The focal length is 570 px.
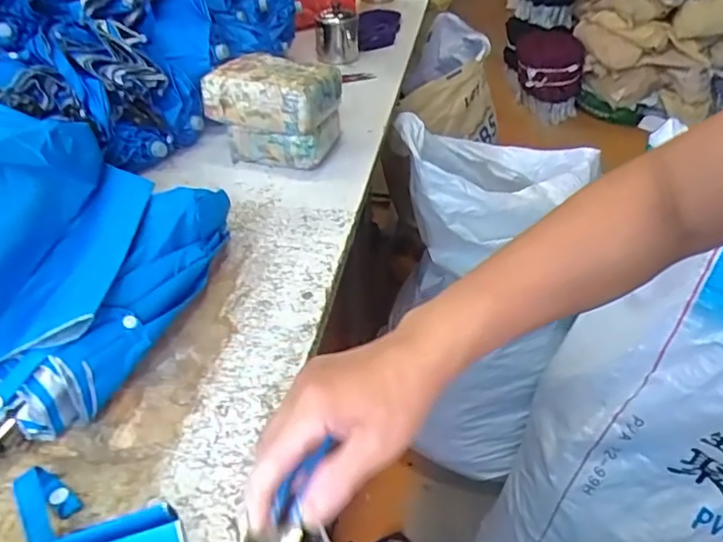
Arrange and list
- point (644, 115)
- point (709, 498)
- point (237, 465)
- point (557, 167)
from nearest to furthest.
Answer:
point (237, 465), point (709, 498), point (557, 167), point (644, 115)

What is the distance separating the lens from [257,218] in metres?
0.68

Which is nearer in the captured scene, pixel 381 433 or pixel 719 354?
pixel 381 433

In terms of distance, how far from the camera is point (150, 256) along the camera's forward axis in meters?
0.52

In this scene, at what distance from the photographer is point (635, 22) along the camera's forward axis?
2.18 meters

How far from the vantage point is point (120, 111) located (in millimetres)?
762

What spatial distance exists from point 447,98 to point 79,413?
1.17 metres

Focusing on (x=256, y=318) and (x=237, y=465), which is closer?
(x=237, y=465)

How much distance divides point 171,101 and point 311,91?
0.809ft

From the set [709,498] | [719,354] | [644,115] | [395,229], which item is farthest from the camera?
[644,115]

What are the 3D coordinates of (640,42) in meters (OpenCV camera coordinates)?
(1.079, -0.884, 2.196)

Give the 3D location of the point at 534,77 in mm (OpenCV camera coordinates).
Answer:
(739, -827, 2424)

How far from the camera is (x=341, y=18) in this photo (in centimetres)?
100.5

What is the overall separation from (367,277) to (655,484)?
3.564 feet

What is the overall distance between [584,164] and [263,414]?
0.97 metres

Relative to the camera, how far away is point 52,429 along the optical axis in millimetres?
435

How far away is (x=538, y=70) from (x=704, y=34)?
24.08 inches

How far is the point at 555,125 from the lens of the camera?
252.1 cm

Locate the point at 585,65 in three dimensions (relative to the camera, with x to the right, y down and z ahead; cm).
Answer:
(93.4, -85.7, 236.4)

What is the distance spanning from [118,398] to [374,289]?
133.9 cm

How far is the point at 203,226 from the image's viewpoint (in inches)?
22.90

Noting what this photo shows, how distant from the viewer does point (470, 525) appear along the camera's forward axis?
3.818 ft
